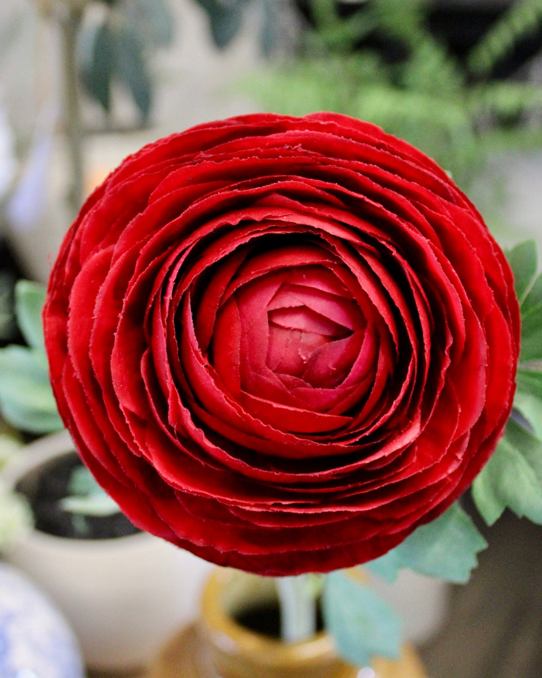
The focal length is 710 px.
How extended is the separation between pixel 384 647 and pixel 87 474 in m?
0.16

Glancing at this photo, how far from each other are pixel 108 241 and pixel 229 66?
5.05 ft

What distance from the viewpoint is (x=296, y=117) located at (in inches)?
8.3

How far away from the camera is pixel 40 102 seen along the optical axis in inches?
40.5

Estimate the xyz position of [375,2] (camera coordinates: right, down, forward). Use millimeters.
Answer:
(182, -582, 1254)

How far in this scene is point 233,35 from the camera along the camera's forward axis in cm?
65

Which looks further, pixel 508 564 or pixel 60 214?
pixel 508 564

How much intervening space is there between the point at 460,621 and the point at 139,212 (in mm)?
1112

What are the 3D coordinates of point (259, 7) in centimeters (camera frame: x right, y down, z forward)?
(-1, -33, 73)

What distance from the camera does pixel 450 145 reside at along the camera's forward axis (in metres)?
1.08

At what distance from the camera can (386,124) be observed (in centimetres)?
103

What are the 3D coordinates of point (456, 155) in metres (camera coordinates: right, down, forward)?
(0.27, -0.27, 1.04)

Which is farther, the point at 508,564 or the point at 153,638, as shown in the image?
the point at 508,564

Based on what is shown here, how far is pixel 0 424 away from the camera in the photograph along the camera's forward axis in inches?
27.1

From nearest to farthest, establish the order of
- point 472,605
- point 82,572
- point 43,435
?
point 82,572 < point 43,435 < point 472,605

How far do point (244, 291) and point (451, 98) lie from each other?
1.09m

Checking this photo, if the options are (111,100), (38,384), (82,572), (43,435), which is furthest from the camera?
(43,435)

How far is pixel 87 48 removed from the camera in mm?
683

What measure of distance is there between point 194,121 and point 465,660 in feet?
3.47

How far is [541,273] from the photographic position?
0.24 metres

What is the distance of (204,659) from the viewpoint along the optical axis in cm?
37

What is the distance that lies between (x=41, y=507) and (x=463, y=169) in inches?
31.9
